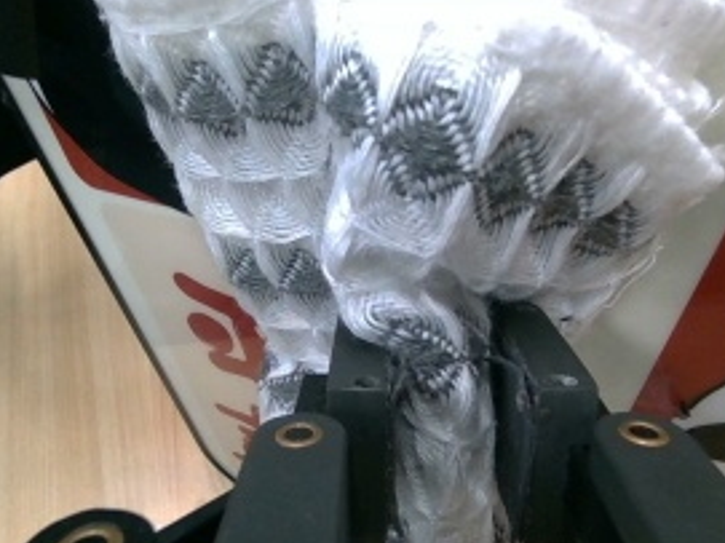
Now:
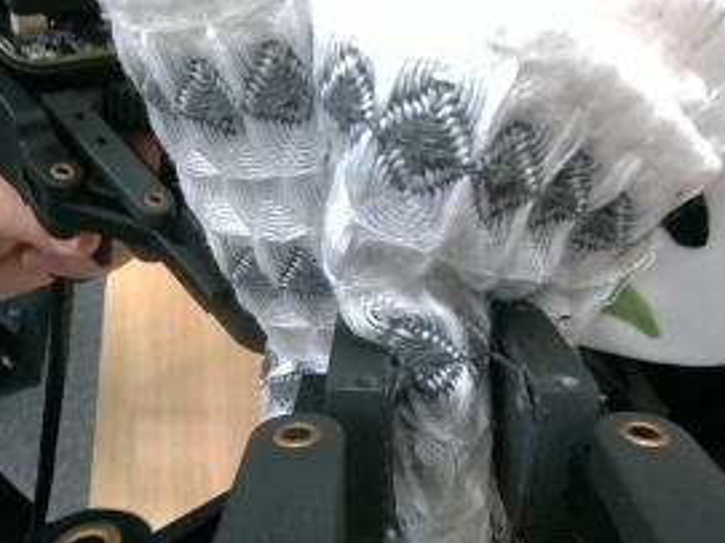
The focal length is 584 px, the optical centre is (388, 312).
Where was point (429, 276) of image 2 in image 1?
moved
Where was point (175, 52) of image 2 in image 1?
moved
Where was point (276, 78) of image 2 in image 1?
moved
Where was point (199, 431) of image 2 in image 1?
[82, 326]
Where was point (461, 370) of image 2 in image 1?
moved
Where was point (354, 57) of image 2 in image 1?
moved
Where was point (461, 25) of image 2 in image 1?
moved
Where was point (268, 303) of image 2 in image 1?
moved
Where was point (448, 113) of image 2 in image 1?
moved
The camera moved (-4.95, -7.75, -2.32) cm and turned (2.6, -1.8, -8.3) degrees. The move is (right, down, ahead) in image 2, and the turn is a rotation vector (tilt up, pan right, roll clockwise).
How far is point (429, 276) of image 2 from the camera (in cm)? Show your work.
Same point in image 1: it moved, so can't triangulate
Depth ≈ 7.7 cm
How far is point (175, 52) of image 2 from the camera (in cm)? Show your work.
Same point in image 1: it moved, so can't triangulate
Depth ≈ 7.2 cm
